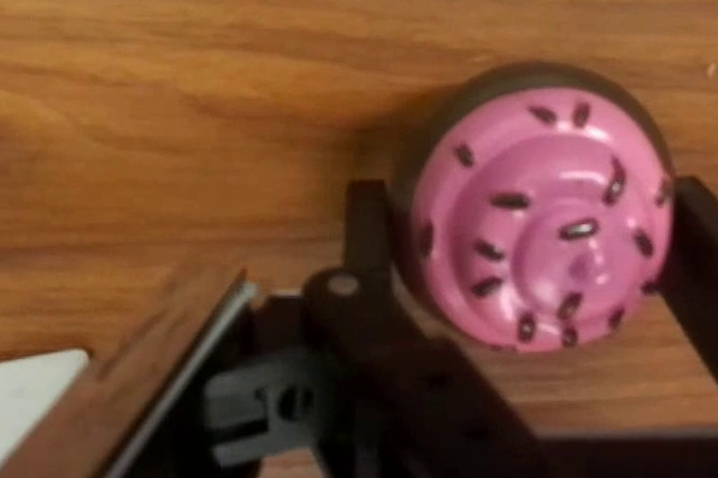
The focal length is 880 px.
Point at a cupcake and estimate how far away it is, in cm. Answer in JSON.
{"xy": [554, 212], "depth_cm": 14.3}
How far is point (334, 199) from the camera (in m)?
0.179
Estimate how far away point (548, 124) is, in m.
0.145
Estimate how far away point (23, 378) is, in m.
0.175
